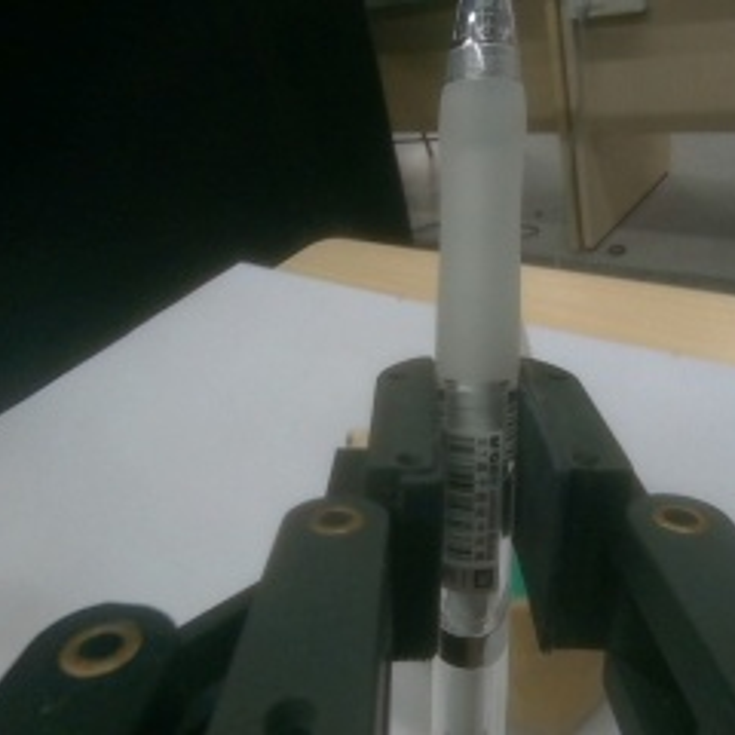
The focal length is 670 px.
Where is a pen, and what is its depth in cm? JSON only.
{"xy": [482, 99], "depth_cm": 8.6}
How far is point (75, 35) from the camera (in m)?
0.819
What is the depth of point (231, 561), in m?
0.311
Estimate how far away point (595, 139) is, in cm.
165.7
